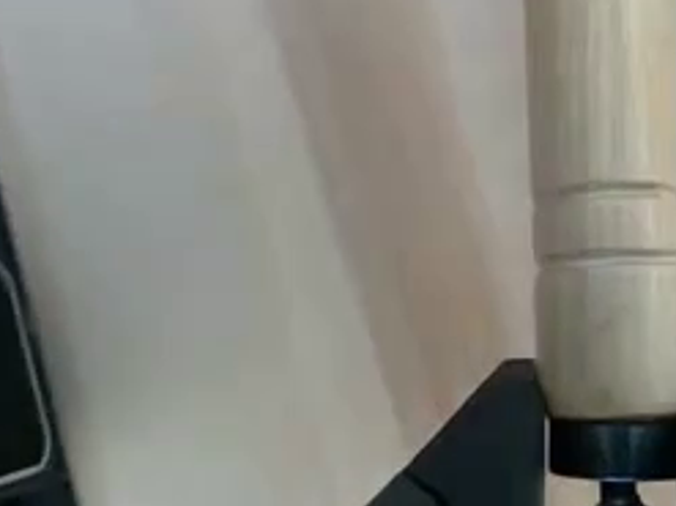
Looking at the surface at (x=425, y=477) and the surface at (x=160, y=460), the one further back is the surface at (x=160, y=460).
distance from the surface at (x=425, y=477) to the surface at (x=452, y=162) is roughly 12.5 cm
As the crow flies, the surface at (x=160, y=460) to the surface at (x=72, y=250) is 4.8 cm.
The real-world distance between the surface at (x=458, y=329) and the surface at (x=209, y=294) is approximately 5.3 cm.
The depth of the surface at (x=209, y=294) is 19.9 cm.
The camera sees the surface at (x=452, y=162) at a depth of 19.3 cm.
